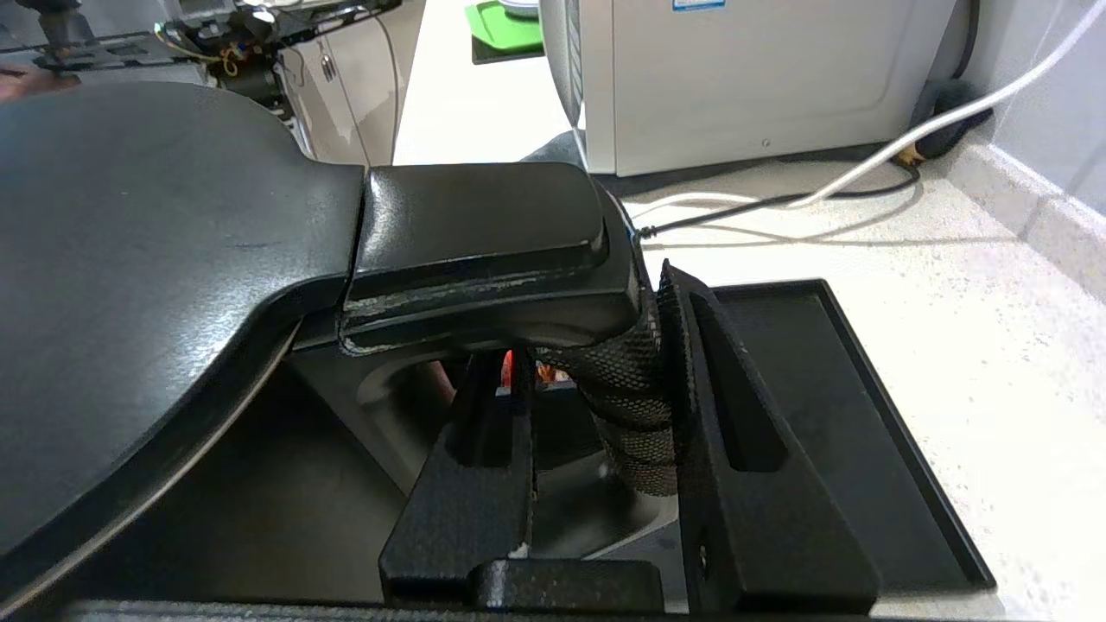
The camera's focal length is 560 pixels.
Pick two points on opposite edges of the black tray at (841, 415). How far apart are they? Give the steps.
Actual size ≈ 24.1 cm
Edge pixels: (767, 284), (940, 590)
Apparent size = √((940 - 767)² + (590 - 284)²) = 352 px
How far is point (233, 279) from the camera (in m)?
0.073
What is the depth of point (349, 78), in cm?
144.0
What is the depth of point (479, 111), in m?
0.830
